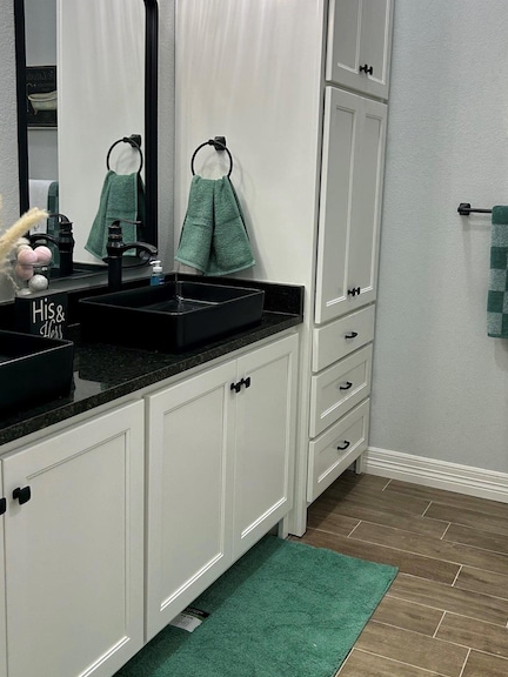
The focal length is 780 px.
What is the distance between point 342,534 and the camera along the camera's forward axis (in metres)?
2.98

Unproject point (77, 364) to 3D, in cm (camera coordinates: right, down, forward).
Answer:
(-45, 6, 200)

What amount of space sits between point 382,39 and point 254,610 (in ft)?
7.14

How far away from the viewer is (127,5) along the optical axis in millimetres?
2526

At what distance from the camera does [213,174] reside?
9.22 feet

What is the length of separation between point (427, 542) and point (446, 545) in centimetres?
7

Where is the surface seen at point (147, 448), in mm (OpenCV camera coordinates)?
(-265, 273, 1987)

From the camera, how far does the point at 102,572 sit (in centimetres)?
187

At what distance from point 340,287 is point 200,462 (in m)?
1.02

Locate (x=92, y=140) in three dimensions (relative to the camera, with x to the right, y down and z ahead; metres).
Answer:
(-0.51, -0.62, 2.45)

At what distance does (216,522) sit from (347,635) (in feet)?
1.67

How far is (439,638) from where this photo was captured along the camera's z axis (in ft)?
7.75

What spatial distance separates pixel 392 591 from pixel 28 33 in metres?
2.04

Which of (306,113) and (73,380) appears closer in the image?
(73,380)

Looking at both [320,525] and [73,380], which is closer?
[73,380]

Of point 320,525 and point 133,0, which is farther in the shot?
point 320,525

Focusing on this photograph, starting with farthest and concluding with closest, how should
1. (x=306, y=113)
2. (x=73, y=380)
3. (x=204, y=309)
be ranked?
(x=306, y=113) > (x=204, y=309) > (x=73, y=380)

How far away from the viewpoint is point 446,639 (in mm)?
2356

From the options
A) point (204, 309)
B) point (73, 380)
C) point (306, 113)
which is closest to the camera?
point (73, 380)

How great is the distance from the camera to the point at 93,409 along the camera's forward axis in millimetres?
1762

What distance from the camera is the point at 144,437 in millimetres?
1971

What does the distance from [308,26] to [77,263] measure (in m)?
1.10

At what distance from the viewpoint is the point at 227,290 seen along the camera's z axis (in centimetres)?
270
